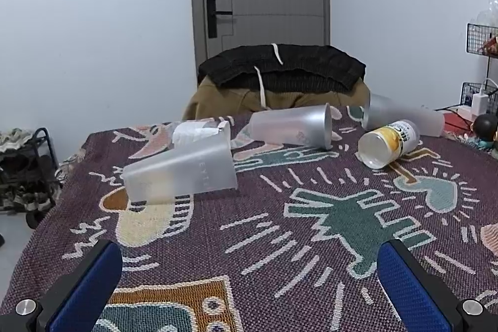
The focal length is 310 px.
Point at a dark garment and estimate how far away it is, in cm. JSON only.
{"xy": [309, 69], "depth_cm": 84.9}
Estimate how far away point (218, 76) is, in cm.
83.3
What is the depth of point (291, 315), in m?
0.236
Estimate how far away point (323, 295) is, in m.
0.255
